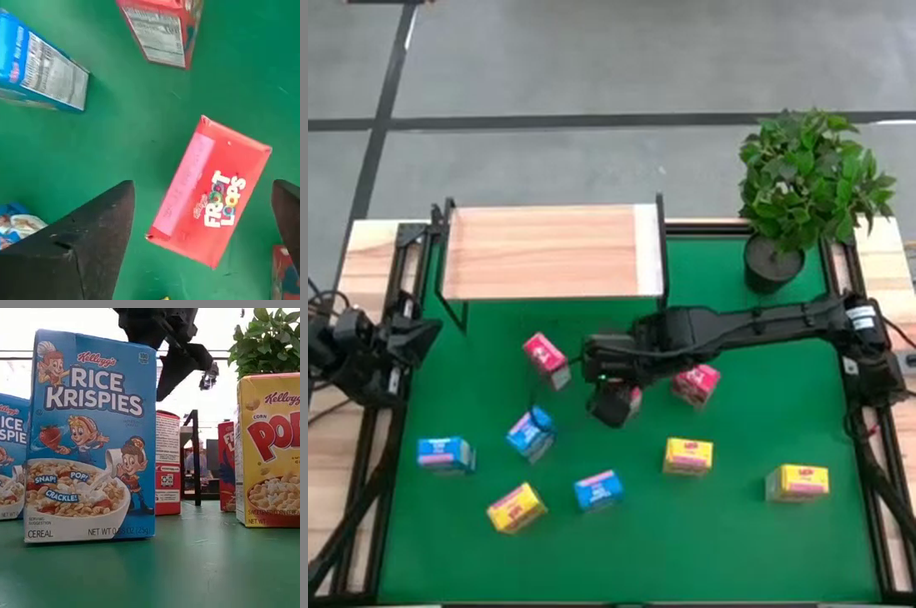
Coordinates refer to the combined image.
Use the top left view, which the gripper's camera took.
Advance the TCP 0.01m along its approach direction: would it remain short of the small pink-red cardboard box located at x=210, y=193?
Yes

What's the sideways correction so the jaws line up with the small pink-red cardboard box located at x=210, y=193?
0.003m right

